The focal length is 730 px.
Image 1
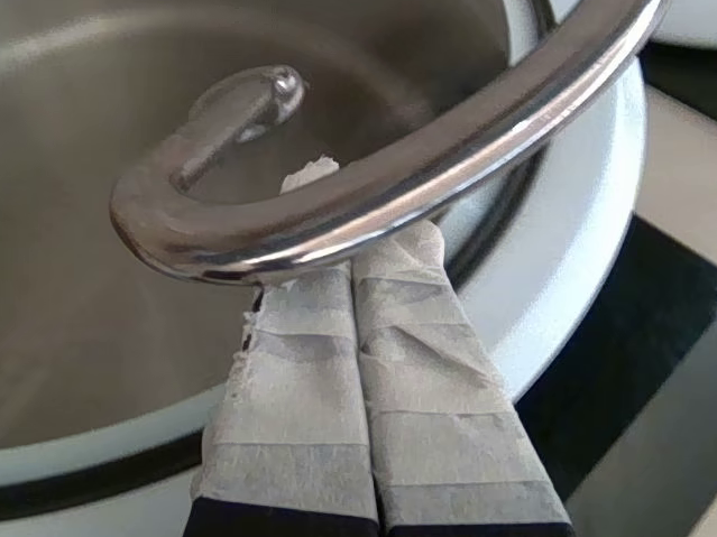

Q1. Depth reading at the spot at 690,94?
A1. Around 43.9cm

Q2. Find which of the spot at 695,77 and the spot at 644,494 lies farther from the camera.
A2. The spot at 695,77

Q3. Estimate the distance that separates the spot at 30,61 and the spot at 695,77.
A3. Around 37.5cm

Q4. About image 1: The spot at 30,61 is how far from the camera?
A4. Around 34.5cm

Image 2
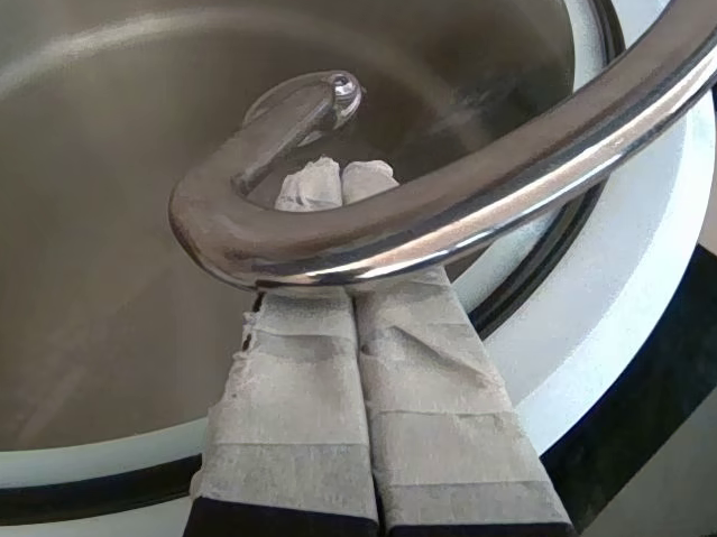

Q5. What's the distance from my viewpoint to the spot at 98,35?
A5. Around 34.5cm

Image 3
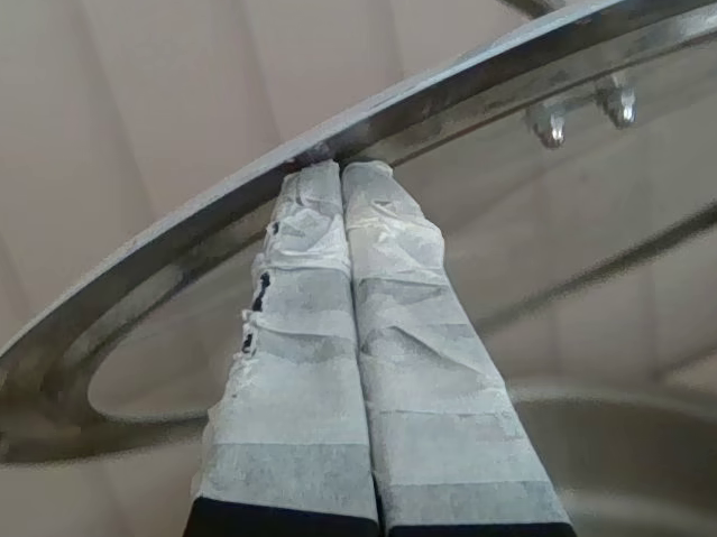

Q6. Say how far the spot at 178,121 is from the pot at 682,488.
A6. Around 31.6cm

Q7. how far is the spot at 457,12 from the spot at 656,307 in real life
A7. Around 27.2cm

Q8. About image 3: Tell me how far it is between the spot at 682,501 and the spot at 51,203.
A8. Around 35.4cm

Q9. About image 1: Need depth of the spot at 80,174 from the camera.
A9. Around 34.7cm

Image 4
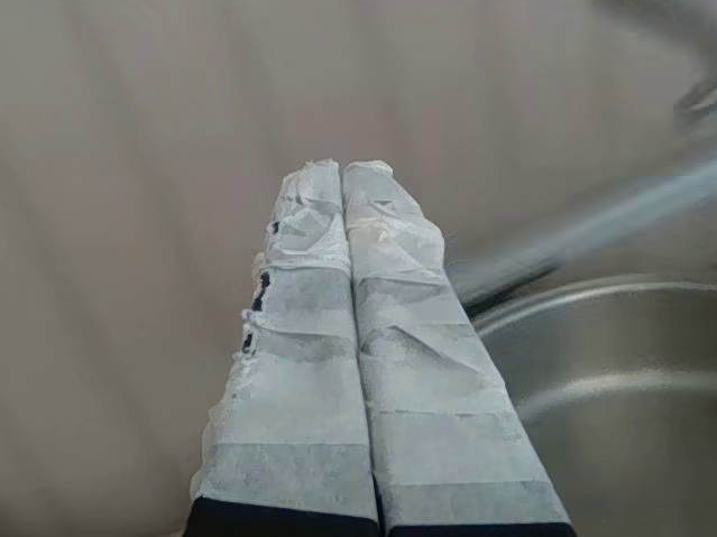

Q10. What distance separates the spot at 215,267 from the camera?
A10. Around 45.8cm

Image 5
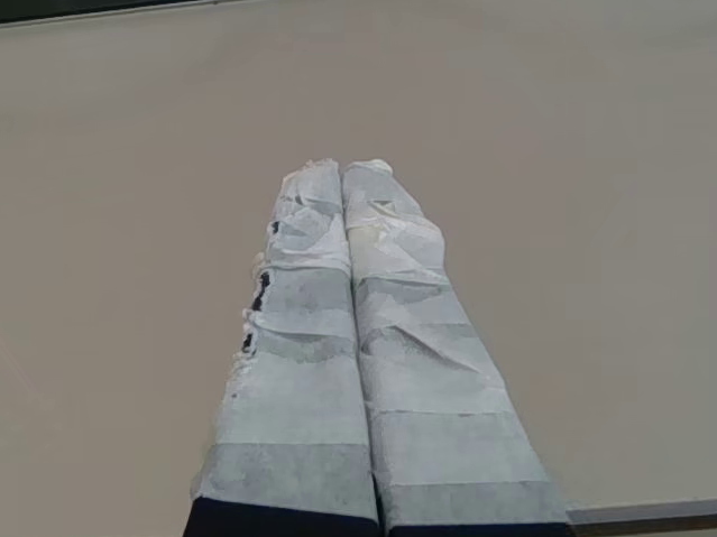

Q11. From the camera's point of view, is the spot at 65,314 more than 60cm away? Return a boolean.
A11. False

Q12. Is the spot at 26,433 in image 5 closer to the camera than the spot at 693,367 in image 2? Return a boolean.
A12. True

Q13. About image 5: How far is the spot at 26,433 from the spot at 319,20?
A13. Around 24.2cm

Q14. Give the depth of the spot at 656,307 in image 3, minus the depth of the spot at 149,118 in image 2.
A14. 19.0cm

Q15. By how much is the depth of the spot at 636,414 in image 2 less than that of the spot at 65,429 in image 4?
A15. 13.2cm

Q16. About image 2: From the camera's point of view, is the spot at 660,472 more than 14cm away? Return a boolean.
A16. True

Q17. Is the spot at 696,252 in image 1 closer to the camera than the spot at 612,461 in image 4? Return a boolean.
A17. True

